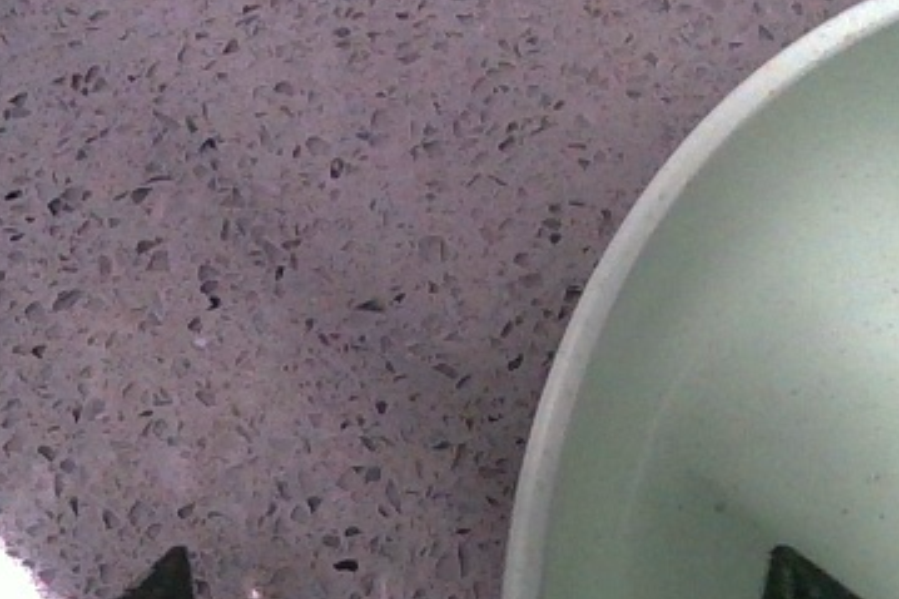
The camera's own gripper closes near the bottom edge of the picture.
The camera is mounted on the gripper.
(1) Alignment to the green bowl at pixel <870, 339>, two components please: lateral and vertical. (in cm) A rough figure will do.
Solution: right: 6 centimetres, then up: 1 centimetre
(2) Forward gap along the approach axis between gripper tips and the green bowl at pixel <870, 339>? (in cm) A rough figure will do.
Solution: 4 centimetres
